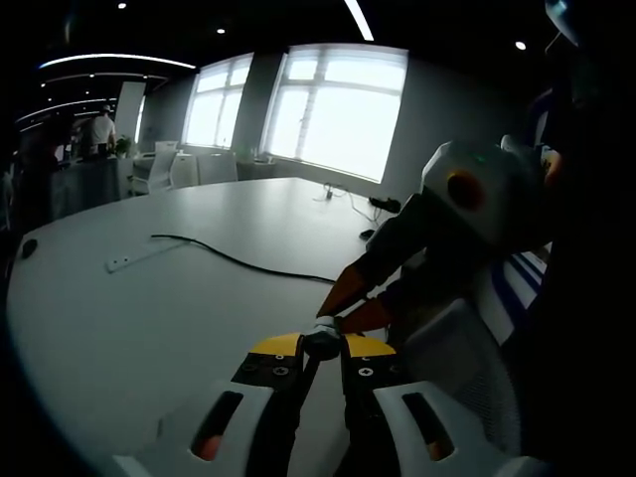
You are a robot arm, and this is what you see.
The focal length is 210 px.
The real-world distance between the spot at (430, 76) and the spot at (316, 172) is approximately 1.946m.
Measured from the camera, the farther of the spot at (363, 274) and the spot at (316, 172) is the spot at (316, 172).
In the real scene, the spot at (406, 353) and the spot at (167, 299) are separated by 0.463m, point to point.
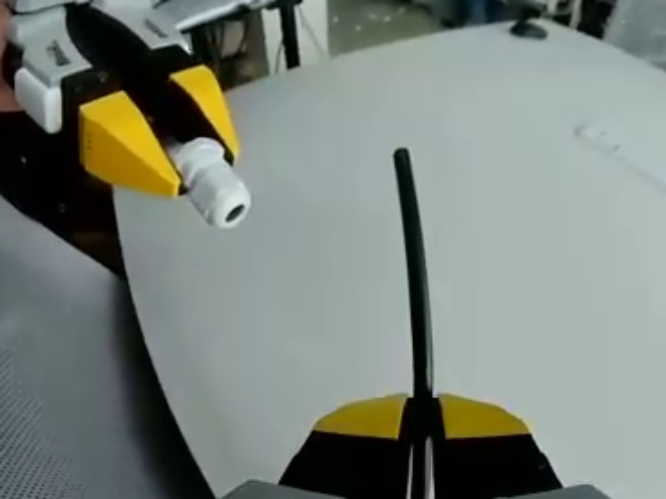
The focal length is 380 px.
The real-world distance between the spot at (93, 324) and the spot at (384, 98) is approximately 0.485m.
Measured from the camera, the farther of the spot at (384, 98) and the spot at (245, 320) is the spot at (384, 98).
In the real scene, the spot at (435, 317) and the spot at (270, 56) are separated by 1.981m, point to point.
